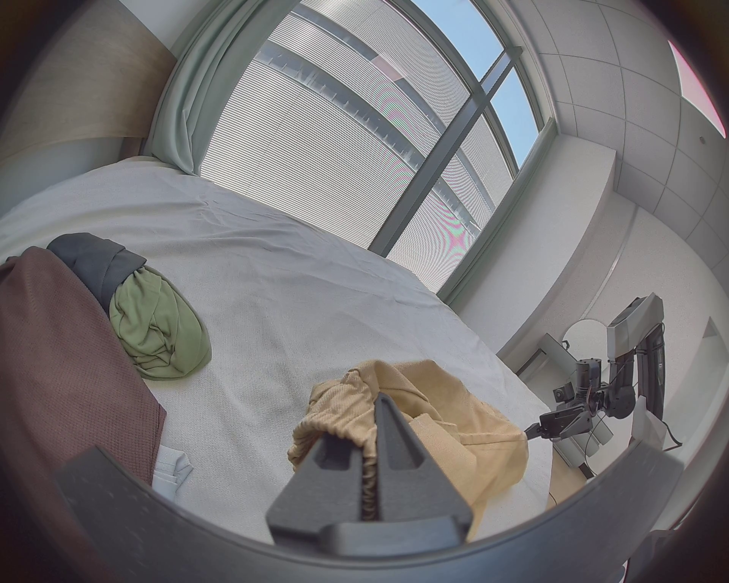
pixel [533, 241] distance to camera ... 5.1 feet
pixel [232, 208]-pixel [453, 282] closer to camera ... pixel [232, 208]
camera range to pixel [340, 184] ... 3.8 feet
pixel [408, 215] camera range ... 4.5 feet
pixel [344, 278] distance from pixel [391, 248] ... 3.1 feet
lens-to-pixel [344, 278] distance ... 2.1 feet
